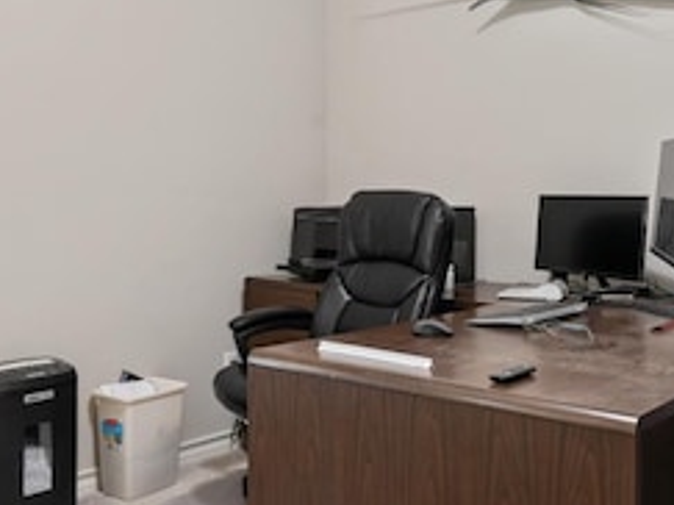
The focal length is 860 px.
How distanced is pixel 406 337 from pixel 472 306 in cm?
96

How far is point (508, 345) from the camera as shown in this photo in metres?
2.17

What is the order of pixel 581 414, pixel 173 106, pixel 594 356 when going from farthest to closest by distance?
pixel 173 106 → pixel 594 356 → pixel 581 414

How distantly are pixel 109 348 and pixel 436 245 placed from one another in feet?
4.62

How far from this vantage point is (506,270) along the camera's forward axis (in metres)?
3.80

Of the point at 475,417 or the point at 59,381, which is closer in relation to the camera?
the point at 475,417

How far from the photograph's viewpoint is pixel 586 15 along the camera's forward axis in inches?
138

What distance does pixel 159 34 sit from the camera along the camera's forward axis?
3.53 m

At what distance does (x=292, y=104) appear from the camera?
4.19 meters

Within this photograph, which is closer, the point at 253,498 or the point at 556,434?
the point at 556,434

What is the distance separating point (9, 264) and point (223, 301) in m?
1.08

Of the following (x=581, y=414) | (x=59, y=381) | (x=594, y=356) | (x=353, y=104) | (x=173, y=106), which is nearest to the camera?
(x=581, y=414)

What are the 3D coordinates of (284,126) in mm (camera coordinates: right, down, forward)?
(-261, -618, 4151)

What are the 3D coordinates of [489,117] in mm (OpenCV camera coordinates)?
(665, -598, 3800)

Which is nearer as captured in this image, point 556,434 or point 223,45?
point 556,434

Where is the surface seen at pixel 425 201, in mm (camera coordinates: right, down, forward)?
(299, -180, 2958)

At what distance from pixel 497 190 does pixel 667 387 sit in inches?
86.1

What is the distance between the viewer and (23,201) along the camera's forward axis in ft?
10.1

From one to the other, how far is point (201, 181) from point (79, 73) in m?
0.75

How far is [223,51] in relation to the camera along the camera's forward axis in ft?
12.5

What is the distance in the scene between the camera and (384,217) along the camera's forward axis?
9.96ft

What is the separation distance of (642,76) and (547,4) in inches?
20.2

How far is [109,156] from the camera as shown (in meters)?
3.37
